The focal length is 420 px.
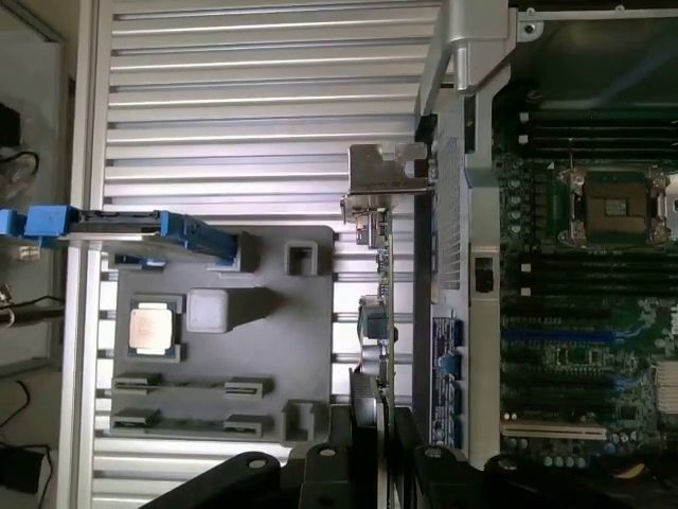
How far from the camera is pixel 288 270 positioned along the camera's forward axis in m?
0.372

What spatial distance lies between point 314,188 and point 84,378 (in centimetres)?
30.7

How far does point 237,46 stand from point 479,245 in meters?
0.349

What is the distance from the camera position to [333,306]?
1.352 ft

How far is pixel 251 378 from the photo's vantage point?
404 millimetres

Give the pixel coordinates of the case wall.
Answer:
(456, 212)

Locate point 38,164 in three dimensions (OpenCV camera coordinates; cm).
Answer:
(-86.8, -27.4, 119.6)

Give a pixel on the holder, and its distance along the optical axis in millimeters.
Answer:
(266, 351), 407 millimeters

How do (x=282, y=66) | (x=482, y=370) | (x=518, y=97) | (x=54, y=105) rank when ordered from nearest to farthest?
(x=482, y=370) < (x=518, y=97) < (x=282, y=66) < (x=54, y=105)

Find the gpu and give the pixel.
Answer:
(381, 292)

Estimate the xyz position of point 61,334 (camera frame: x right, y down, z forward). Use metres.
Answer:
(-0.840, 0.228, 1.256)

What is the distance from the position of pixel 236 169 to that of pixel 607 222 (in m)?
0.358

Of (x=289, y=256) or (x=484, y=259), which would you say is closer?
(x=484, y=259)

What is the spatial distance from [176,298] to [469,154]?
30.1 cm

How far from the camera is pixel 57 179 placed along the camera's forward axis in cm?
121.3

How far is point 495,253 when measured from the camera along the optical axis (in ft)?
0.767

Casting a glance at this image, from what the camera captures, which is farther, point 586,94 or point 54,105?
point 54,105

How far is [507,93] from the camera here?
13.93 inches

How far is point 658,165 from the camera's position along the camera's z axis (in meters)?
0.375

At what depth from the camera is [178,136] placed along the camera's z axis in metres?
0.436
